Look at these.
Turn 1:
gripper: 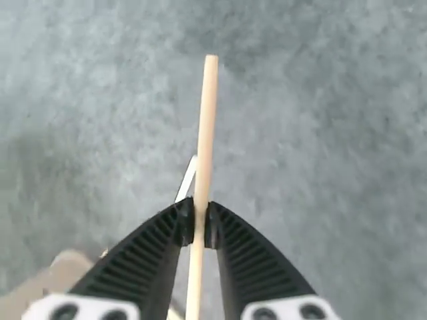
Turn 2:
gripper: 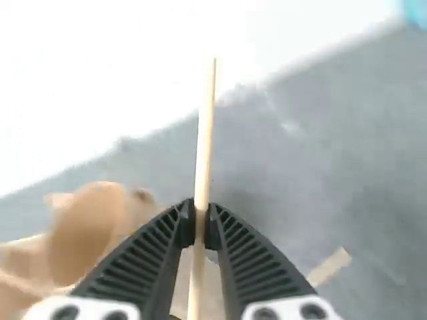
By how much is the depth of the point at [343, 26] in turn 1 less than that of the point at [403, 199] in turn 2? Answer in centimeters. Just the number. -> 13.6
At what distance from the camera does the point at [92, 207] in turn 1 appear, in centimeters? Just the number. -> 23.8
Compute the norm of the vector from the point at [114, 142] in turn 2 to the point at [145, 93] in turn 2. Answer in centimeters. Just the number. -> 11.8
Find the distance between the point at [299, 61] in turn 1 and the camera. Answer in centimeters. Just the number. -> 18.7
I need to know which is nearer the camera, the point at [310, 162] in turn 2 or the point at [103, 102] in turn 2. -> point at [310, 162] in turn 2
